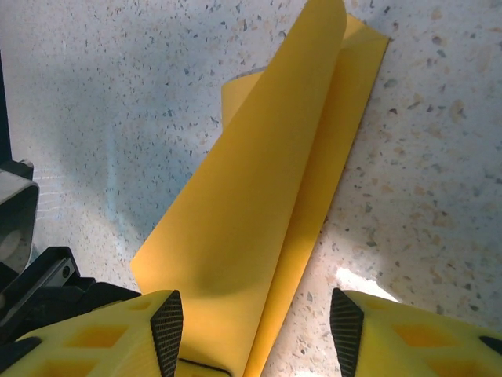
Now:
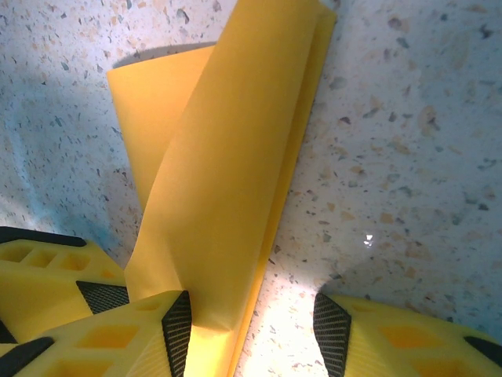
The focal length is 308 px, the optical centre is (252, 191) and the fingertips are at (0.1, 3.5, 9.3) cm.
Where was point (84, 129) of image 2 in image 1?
[188, 118]
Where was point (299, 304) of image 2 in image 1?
[337, 271]
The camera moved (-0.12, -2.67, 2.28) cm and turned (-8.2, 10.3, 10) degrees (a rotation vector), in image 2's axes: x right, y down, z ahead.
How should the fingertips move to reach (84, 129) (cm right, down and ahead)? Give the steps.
Match in image 1: (188, 118)
Lens distortion: small
Corrected for the turn = (188, 118) rotated by (8.2, -10.3, -10) degrees = (106, 82)
Disparity in y = 82 − 129 = -47 px
Pixels from centre = 82 − 191 = -109 px
Depth = (focal length × move down − pixels from centre × move ahead) ÷ disparity = (308 × (-2.67) − (-109) × 2.28) ÷ (-47) = (-822.36 − (-248.52)) ÷ (-47) = -573.84 ÷ (-47) = 12.2 cm
Right of the camera = (x − centre x) × depth ÷ focal length = (84 − 252) × 12.2 ÷ 308 = -6.7 cm
Down from the camera = (y − centre y) × depth ÷ focal length = (129 − 191) × 12.2 ÷ 308 = -2.5 cm
Offset = (right, down, depth) − fingertips = (-6.7, -2.5, 12.2) − (0.1, 3.5, 9.3) = (-6.8, -6.0, 2.9) cm
Would the fingertips close on that exact spot? no
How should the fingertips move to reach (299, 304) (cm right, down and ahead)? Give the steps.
Match in image 1: (337, 271)
Lens distortion: small
Corrected for the turn = (337, 271) rotated by (8.2, -10.3, -10) degrees = (287, 213)
Disparity in y = 213 − 304 = -91 px
Pixels from centre = 213 − 191 = 22 px
Depth = (focal length × move down − pixels from centre × move ahead) ÷ disparity = (308 × (-2.67) − 22 × 2.28) ÷ (-91) = (-822.36 − 50.16) ÷ (-91) = -872.52 ÷ (-91) = 9.6 cm
Right of the camera = (x − centre x) × depth ÷ focal length = (299 − 252) × 9.6 ÷ 308 = 1.5 cm
Down from the camera = (y − centre y) × depth ÷ focal length = (304 − 191) × 9.6 ÷ 308 = 3.5 cm
Offset = (right, down, depth) − fingertips = (1.5, 3.5, 9.6) − (0.1, 3.5, 9.3) = (1.4, 0.0, 0.3) cm
Would the fingertips close on that exact spot? yes
